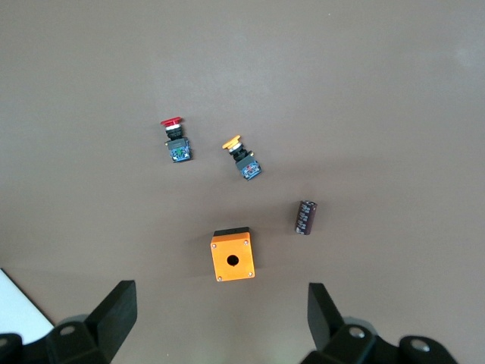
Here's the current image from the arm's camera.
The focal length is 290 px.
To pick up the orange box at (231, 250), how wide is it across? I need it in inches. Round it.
It measures about 3in.
